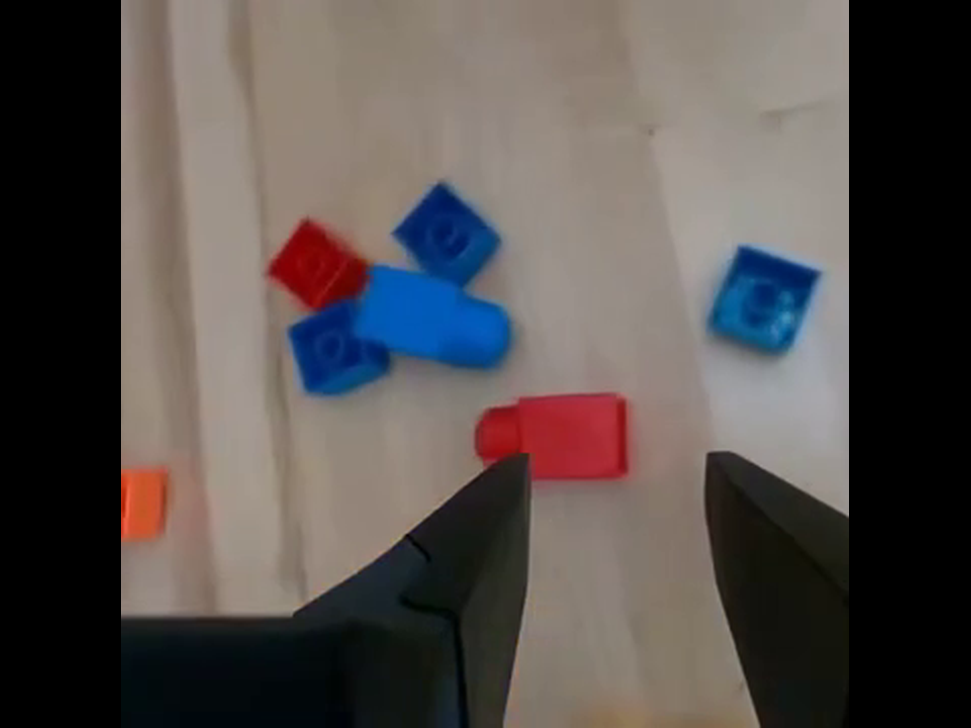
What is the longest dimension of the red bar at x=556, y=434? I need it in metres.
That's around 0.058 meters.
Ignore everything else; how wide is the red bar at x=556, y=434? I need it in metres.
roughly 0.031 meters
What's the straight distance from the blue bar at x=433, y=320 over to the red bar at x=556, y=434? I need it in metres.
~0.067 meters
